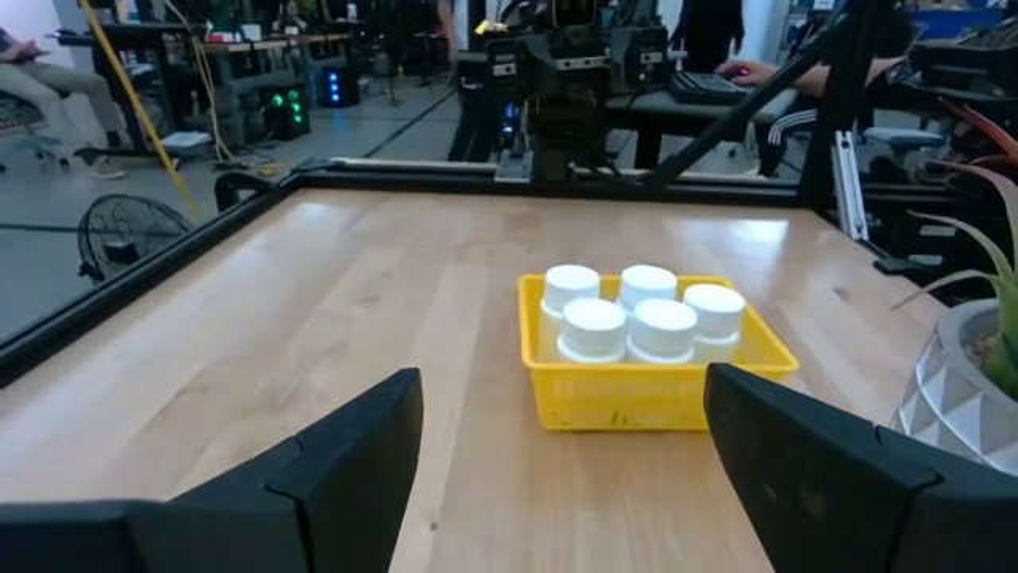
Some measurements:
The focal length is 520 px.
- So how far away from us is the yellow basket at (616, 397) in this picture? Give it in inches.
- ~12 inches
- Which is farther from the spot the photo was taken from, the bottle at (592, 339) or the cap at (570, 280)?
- the cap
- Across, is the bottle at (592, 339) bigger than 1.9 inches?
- no
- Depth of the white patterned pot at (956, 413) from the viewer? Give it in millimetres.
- ~165 millimetres
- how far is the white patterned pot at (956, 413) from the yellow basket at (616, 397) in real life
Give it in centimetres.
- ~16 centimetres
